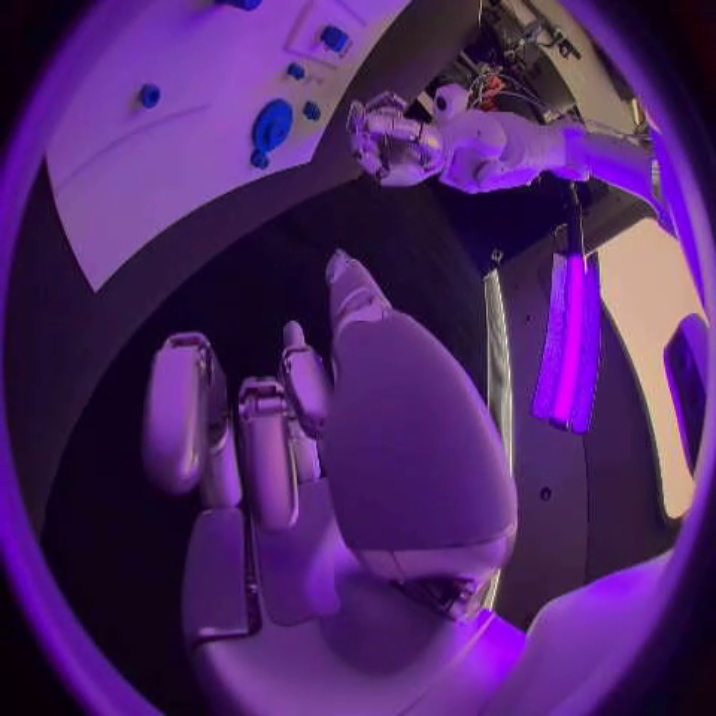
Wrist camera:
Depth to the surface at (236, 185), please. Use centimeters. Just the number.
21.5
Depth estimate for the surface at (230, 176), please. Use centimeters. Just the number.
19.4
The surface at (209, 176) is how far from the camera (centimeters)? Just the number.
16.3
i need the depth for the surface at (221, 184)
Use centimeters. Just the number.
19.0
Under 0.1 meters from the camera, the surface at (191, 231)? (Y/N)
N
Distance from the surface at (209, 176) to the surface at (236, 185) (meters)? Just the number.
0.057
